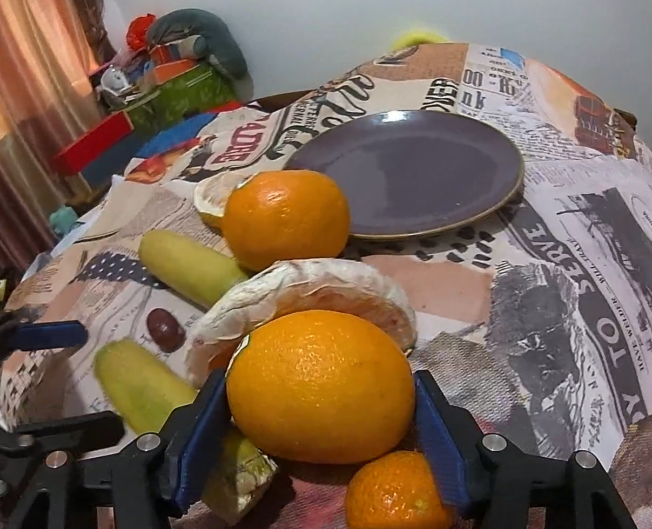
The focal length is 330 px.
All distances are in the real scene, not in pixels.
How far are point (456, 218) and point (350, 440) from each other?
0.144 metres

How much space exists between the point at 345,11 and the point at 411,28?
293 millimetres

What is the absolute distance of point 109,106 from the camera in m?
1.439

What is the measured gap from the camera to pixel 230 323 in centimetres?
12.5

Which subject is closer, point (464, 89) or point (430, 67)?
point (464, 89)

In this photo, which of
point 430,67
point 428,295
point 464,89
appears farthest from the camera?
point 430,67

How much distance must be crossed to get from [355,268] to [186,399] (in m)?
0.087

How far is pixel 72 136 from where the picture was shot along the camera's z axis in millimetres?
1297

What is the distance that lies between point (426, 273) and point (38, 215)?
188.8 cm

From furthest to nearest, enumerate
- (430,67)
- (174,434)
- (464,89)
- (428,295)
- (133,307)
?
(430,67)
(464,89)
(133,307)
(428,295)
(174,434)

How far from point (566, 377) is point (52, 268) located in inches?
19.48

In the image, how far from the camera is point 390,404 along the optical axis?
0.287 ft

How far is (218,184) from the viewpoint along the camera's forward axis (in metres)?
0.271

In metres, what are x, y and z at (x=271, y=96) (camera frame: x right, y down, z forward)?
(-0.170, -0.544, 0.973)

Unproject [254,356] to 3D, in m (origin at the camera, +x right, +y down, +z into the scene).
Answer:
(-0.020, 0.026, 0.092)

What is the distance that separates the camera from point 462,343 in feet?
0.462

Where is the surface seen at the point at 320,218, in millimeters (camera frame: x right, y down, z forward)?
(-2, -22, 156)

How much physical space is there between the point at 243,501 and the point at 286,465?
33mm

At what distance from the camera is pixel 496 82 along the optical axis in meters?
0.421

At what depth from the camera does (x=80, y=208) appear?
36.29 inches

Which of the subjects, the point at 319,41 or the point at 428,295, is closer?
the point at 428,295

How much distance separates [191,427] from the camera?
0.248 ft

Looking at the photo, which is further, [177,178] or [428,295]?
[177,178]
